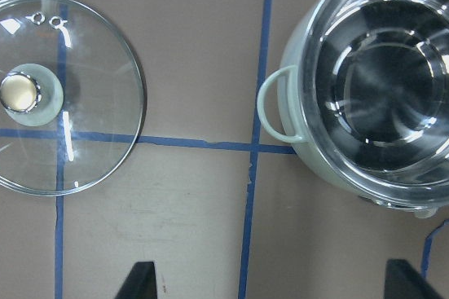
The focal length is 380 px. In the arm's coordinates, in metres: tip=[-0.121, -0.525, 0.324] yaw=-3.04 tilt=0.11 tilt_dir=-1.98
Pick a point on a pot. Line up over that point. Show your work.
Pot: pixel (385, 77)
Spot straight below the gripper: (244, 180)
Error right in the image ≈ 0.157 m
Error up in the image ≈ 0.118 m
Image right, in the arm's axes = (cos(yaw), sin(yaw)) = (cos(-3.04), sin(-3.04)) = (-0.995, -0.101)
Image up, in the arm's axes = (-sin(yaw), cos(yaw)) = (0.101, -0.995)
Move = error right · image right + error up · image up = 0.157 · (-0.995, -0.101) + 0.118 · (0.101, -0.995) = (-0.144, -0.133) m
Target = tip + move = (-0.121, -0.525) + (-0.144, -0.133) = (-0.265, -0.658) m
Distance to move = √((-0.144)² + (-0.133)²) = 0.196 m
Already lined up (within 0.02 m)? 0.196 ≥ 0.02, so no
